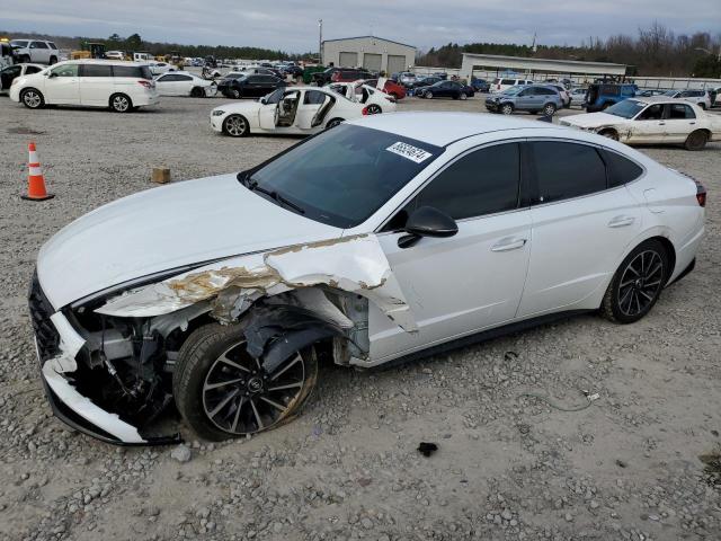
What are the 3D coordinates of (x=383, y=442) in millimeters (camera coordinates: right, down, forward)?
(126, 938, 3123)

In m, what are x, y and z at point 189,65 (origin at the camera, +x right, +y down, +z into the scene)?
(-22.00, -26.36, 73.75)

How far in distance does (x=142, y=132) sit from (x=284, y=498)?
45.0 feet

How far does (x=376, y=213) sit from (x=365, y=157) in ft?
2.16

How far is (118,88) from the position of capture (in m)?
18.2

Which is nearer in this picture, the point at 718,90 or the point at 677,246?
the point at 677,246

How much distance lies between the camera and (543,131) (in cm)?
396

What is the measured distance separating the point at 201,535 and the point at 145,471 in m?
0.52

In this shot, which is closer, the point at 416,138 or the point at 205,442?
the point at 205,442

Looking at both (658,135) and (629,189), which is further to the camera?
(658,135)

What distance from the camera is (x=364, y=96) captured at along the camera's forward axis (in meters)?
18.8

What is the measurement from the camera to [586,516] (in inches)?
106

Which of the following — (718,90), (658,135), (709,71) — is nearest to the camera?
(658,135)

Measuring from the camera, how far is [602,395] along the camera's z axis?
368 centimetres

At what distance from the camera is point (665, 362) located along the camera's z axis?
161 inches

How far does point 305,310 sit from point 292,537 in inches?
42.3

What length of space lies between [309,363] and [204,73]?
1998 inches

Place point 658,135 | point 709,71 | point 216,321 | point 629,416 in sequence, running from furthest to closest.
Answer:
point 709,71
point 658,135
point 629,416
point 216,321

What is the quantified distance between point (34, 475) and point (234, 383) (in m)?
1.01

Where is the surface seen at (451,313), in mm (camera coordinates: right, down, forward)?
(553, 264, 3486)

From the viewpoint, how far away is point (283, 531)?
251 cm

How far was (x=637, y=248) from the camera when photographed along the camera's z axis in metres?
4.32

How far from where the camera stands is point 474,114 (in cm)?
435
